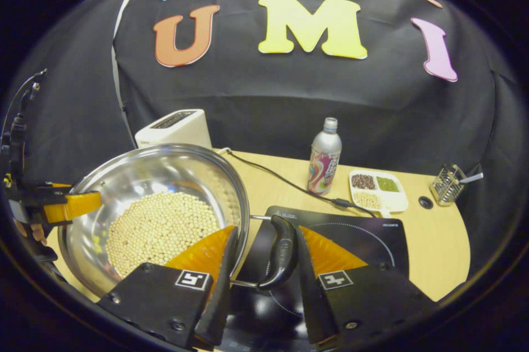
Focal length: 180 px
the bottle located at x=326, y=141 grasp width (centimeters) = 6.2
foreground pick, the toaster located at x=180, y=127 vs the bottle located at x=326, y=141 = bottle
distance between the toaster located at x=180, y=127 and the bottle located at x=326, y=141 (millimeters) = 362
